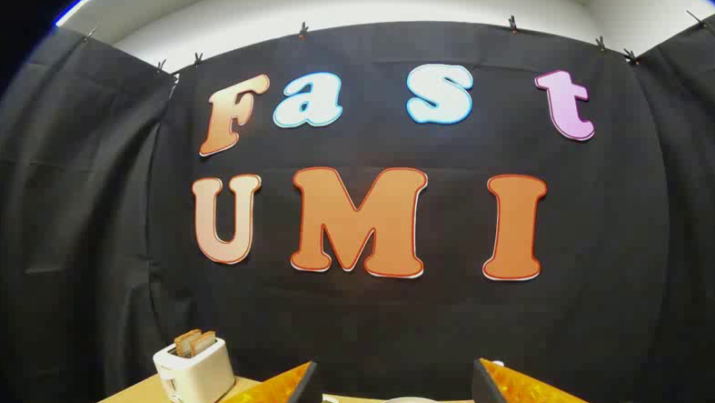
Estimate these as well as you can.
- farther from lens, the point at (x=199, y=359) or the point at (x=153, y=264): point at (x=153, y=264)
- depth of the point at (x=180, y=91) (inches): 40
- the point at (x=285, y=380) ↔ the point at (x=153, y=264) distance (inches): 41
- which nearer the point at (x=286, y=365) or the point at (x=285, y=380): point at (x=285, y=380)
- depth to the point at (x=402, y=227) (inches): 28
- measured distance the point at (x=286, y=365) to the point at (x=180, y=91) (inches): 49
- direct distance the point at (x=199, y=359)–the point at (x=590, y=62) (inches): 57
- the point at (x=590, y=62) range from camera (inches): 25
